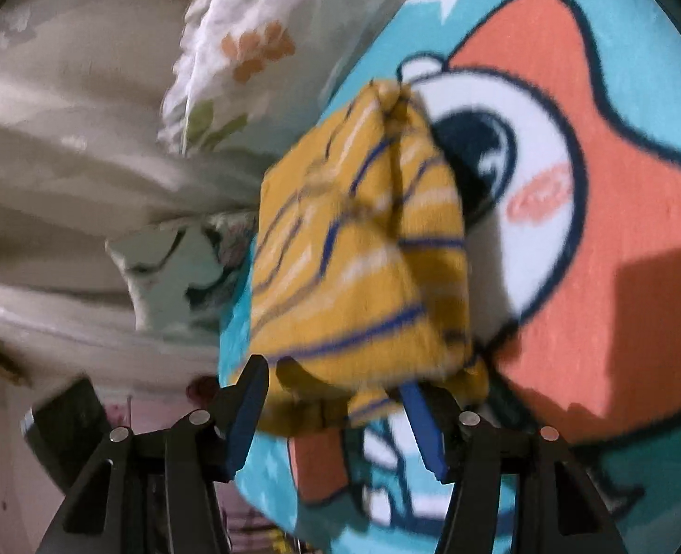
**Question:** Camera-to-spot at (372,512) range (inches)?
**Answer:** 6.1in

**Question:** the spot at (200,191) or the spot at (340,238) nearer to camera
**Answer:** the spot at (340,238)

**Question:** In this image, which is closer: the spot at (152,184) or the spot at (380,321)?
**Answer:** the spot at (380,321)

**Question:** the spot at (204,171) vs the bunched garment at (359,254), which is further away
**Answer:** the spot at (204,171)

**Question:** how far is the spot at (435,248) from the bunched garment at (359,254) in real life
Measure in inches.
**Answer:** 1.2in

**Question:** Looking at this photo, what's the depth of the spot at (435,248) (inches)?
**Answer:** 4.4in

